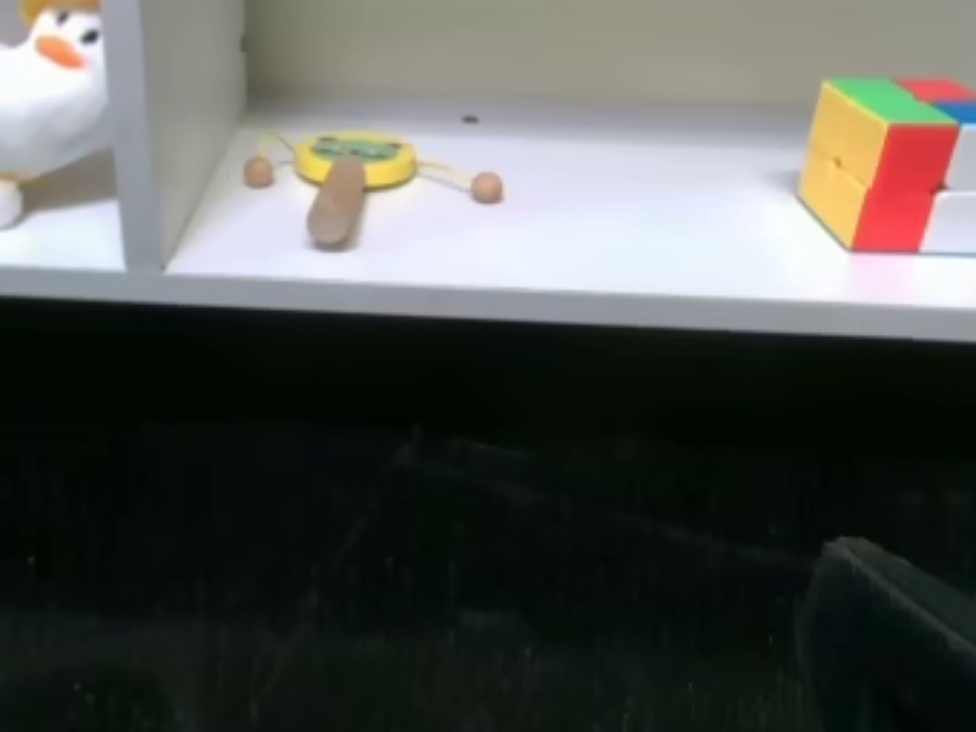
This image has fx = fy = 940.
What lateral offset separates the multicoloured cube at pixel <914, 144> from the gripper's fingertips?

18.5 cm right

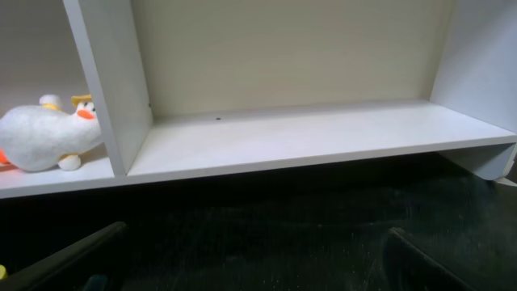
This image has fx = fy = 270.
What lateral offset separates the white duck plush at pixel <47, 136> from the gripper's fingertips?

23.1 cm left

